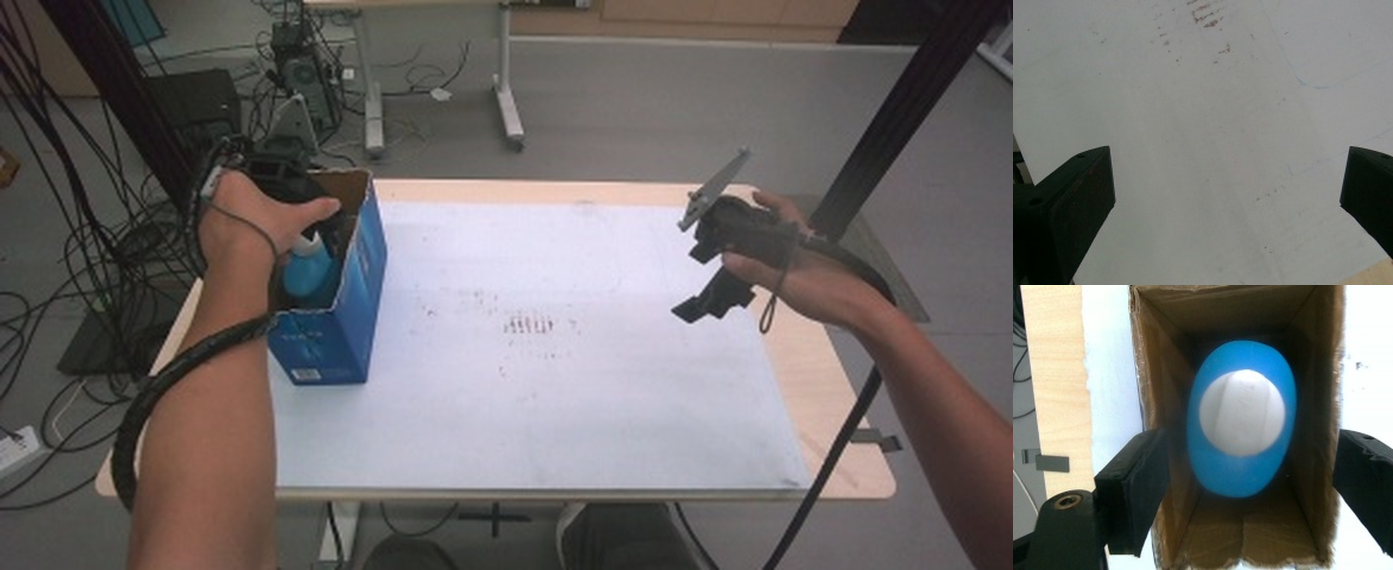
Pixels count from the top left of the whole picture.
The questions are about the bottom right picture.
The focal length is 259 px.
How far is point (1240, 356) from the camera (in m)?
0.122
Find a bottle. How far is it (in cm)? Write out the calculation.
Position in the image: (1218, 463)
Edge pixels: (1241, 341), (1241, 497)
Span in the image = 497 - 341 = 156 px
True span ≈ 8.0 cm
Depth = focal length · true span / span in the image = 259 · 8.0 / 156 = 13.3 cm
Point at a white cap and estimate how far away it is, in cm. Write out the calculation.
Position in the image: (1242, 412)
Edge pixels: (1212, 383), (1271, 443)
Span in the image = √((1271 - 1212)² + (443 - 383)²) = 84 px
True span ≈ 3.2 cm
Depth = focal length · true span / span in the image = 259 · 3.2 / 84 = 9.9 cm
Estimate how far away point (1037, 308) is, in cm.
31.1
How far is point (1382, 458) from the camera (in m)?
0.073
